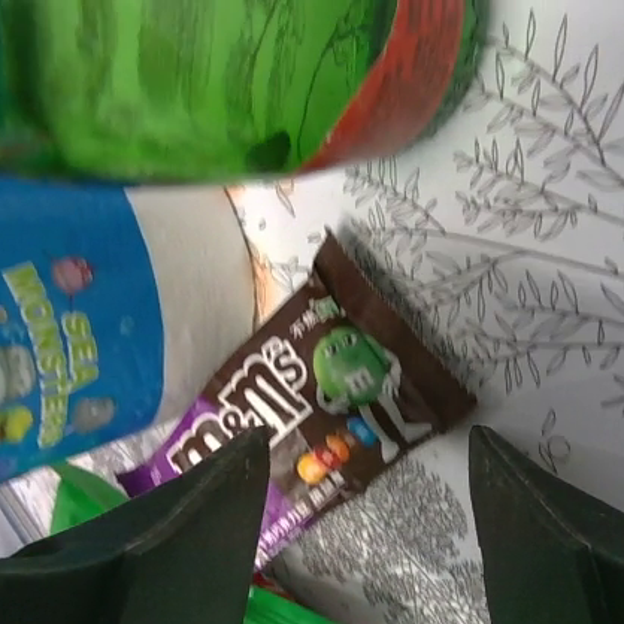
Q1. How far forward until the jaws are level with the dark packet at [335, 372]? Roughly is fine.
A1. The dark packet at [335, 372]: 2 centimetres.

